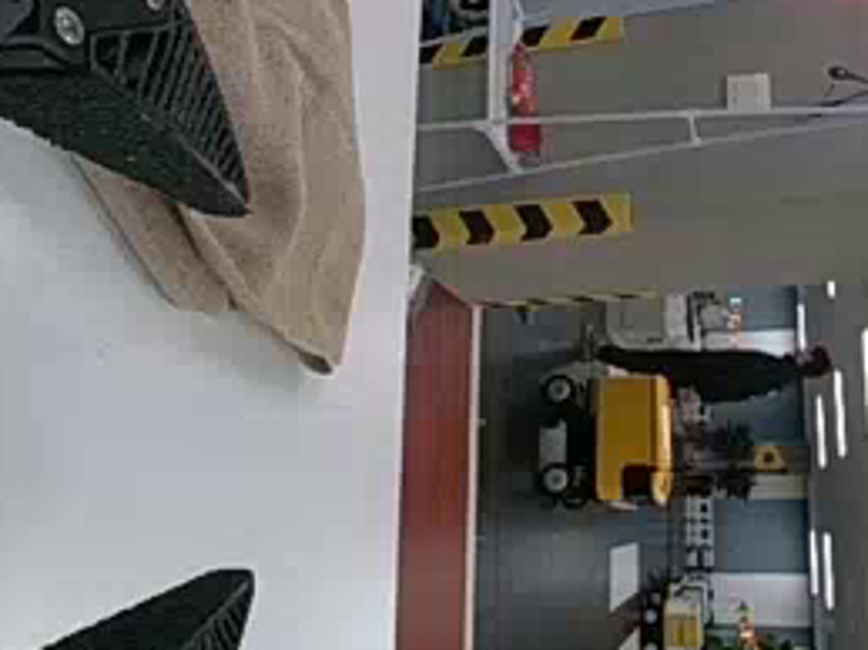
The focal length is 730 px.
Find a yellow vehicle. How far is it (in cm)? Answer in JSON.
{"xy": [608, 437], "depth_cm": 415.5}
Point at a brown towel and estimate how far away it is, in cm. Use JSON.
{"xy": [273, 263], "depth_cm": 38.8}
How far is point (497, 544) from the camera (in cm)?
351.9
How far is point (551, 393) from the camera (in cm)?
430.6
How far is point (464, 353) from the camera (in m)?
3.127
